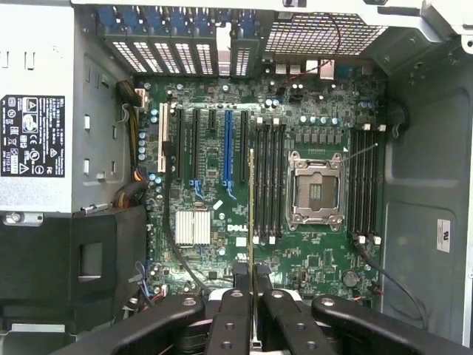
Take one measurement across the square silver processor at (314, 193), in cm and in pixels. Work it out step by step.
Real span ≈ 8.3 cm
Opposite edges: (314, 223), (316, 160)
Span in the image = sqrt((316 - 314)^2 + (223 - 160)^2) = 63 px
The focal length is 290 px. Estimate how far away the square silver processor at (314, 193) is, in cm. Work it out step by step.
Distance from the camera = focal length * real span / span in the image = 290 * 8.3 / 63 = 38.2 cm
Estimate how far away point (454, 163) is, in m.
0.261
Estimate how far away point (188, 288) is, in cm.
38.0
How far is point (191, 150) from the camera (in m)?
0.378
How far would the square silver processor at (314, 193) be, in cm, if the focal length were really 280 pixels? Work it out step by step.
Distance from the camera = focal length * real span / span in the image = 280 * 8.3 / 63 = 36.9 cm
